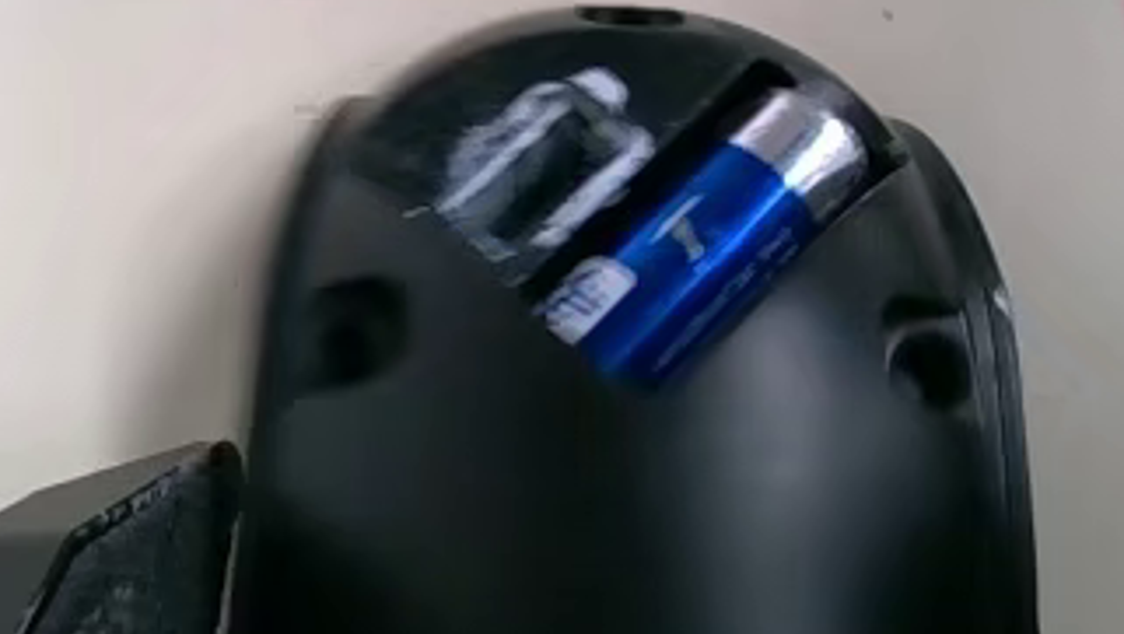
(1) What's the camera depth reading for the battery at (x=649, y=306)?
1: 2.3 inches
2: 4.1 inches
Solution: 2
(2) From this photo, how wide is the battery at (x=649, y=306)?
Solution: 0.4 inches.
